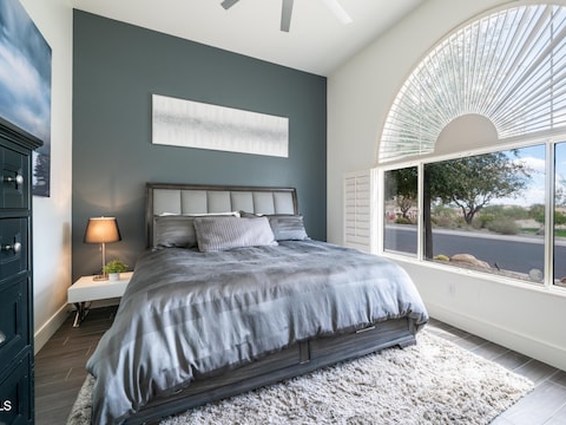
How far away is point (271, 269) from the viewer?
203cm

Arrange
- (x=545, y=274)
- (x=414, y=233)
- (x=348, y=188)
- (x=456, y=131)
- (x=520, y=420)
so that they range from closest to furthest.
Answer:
(x=520, y=420)
(x=545, y=274)
(x=456, y=131)
(x=414, y=233)
(x=348, y=188)

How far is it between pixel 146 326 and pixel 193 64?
3.47m

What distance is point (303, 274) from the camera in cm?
199

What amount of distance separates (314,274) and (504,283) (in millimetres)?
1734

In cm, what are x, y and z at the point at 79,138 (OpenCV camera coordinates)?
(-220, -81, 350)

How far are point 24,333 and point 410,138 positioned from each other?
354 centimetres

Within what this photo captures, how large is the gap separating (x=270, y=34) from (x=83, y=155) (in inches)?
101

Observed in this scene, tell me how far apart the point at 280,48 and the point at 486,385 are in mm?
4216

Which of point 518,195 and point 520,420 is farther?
point 518,195

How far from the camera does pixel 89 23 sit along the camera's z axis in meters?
3.51

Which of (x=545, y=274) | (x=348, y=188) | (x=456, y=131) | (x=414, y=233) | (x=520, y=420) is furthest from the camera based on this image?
(x=348, y=188)

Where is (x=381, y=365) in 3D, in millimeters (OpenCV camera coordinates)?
(736, 1125, 2055)

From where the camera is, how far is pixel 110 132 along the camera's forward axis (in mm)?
3608

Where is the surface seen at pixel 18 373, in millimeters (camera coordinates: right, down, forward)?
(-986, 610, 1228)

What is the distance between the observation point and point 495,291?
236cm

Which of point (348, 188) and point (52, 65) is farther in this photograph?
point (348, 188)

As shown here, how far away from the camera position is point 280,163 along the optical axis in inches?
174

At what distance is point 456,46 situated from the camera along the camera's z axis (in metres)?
2.71

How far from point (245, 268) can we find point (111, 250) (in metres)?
2.27

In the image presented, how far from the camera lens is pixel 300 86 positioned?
14.9ft

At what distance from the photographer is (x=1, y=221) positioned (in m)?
1.13

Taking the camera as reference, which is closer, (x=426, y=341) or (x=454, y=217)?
(x=426, y=341)
